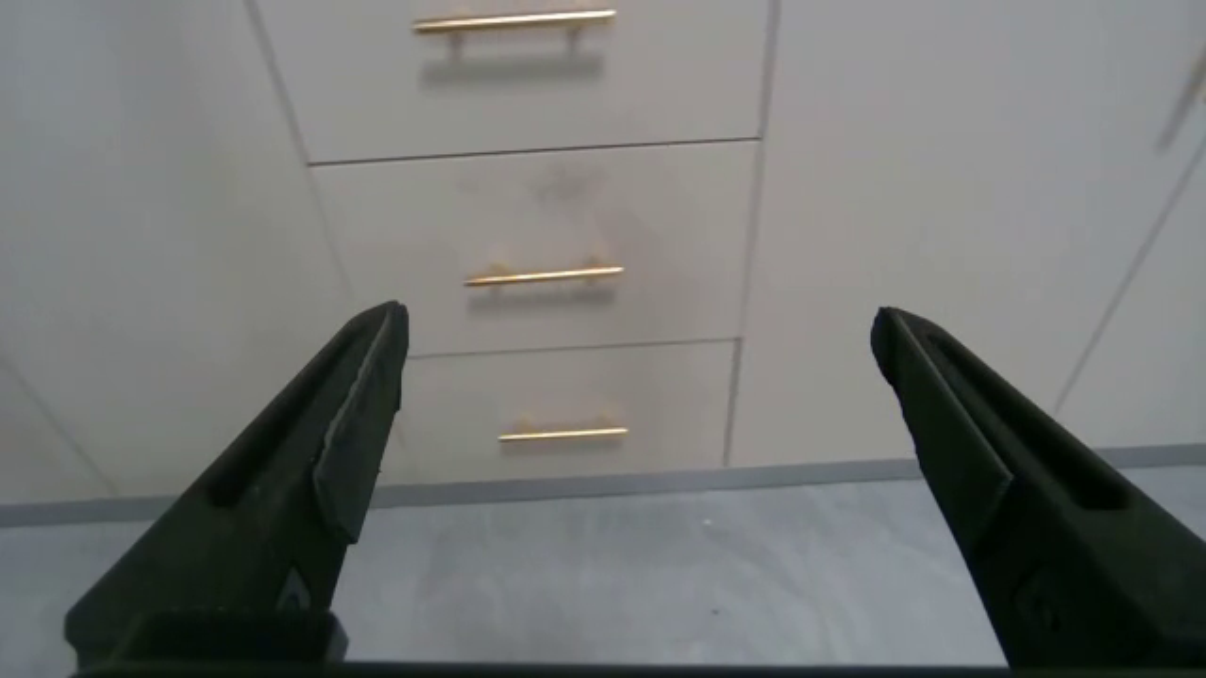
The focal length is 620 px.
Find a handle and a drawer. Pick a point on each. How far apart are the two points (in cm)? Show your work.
Handle: pixel (500, 275), depth ≈ 65.7 cm
Drawer: pixel (647, 78), depth ≈ 53.3 cm
Gap in the image plane ≈ 21.7 cm
Depth gap = 65.7 - 53.3 = 12.4 cm
Total distance = √(gap in the image plane² + depth gap²) = √(21.7² + 12.4²) = 25.0 cm
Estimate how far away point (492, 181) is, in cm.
58.8
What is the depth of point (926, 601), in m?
0.75
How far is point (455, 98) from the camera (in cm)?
53.7
